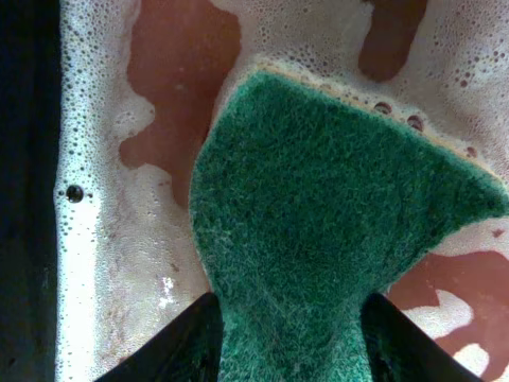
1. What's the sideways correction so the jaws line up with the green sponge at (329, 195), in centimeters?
1.0 cm to the right
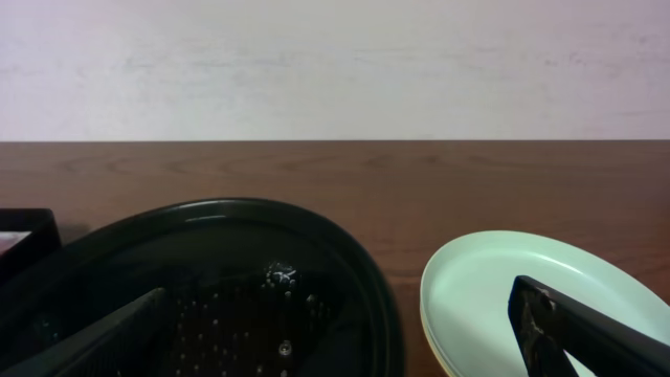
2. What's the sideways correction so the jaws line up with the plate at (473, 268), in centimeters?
13.1 cm to the right
